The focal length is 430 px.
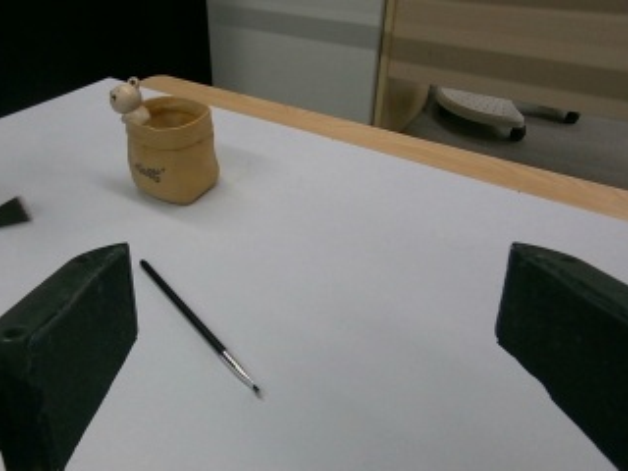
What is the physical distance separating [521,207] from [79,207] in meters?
0.40

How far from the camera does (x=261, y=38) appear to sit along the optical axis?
1609 mm

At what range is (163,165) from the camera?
1.172 feet

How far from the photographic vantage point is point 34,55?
46.60 inches

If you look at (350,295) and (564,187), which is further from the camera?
(564,187)

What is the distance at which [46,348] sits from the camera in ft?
0.20

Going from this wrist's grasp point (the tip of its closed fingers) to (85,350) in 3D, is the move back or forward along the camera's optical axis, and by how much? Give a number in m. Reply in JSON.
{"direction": "back", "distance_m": 0.042}

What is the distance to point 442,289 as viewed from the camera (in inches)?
12.38

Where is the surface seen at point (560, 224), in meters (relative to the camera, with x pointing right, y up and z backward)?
(0.208, 0.009, -0.380)

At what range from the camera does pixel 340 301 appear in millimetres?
301

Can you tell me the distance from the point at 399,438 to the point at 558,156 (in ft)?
5.95

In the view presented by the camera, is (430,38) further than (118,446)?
Yes

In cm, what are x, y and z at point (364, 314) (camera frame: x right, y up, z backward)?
(3.3, -5.4, -29.3)

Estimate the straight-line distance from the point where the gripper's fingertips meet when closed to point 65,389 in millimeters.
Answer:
64

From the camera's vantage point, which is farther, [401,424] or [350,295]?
[350,295]

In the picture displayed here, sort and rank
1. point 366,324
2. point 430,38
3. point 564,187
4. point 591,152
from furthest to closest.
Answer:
1. point 591,152
2. point 430,38
3. point 564,187
4. point 366,324

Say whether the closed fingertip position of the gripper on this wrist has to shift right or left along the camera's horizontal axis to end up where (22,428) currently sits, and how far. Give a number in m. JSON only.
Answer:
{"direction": "left", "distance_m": 0.042}

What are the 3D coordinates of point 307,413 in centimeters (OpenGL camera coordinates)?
(-0.4, -9.8, -23.6)

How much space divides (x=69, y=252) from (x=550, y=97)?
1389mm

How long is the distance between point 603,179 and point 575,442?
66.03 inches

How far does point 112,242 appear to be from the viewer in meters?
0.34

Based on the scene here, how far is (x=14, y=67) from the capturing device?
1.15 metres

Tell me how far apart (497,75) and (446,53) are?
6.67 inches

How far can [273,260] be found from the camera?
332 mm

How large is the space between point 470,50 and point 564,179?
103.4cm

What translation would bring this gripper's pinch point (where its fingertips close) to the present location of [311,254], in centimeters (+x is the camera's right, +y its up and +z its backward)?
(-0.2, -0.8, -22.7)

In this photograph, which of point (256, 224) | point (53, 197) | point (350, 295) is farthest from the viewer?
point (53, 197)
